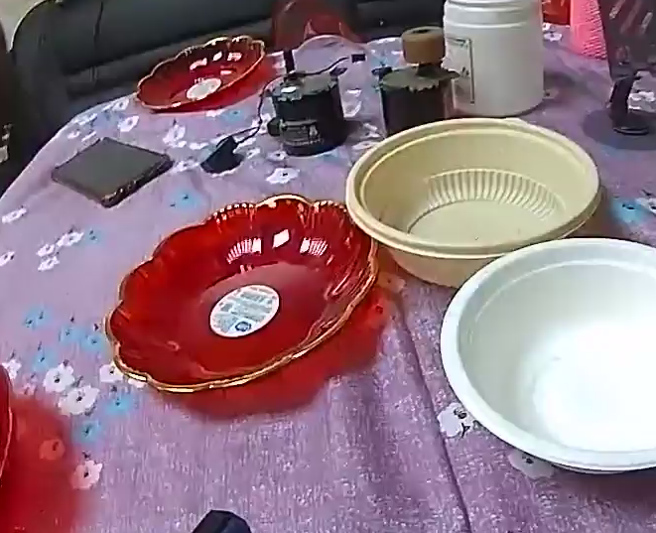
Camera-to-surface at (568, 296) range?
27.8 cm.

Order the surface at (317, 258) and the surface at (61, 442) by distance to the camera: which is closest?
The surface at (61, 442) is in front.

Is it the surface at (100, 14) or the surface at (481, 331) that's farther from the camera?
The more distant is the surface at (100, 14).

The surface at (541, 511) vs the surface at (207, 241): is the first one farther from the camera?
nope

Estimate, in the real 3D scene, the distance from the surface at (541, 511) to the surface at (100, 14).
~164.4 cm

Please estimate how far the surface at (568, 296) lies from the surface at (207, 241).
~23.3 cm

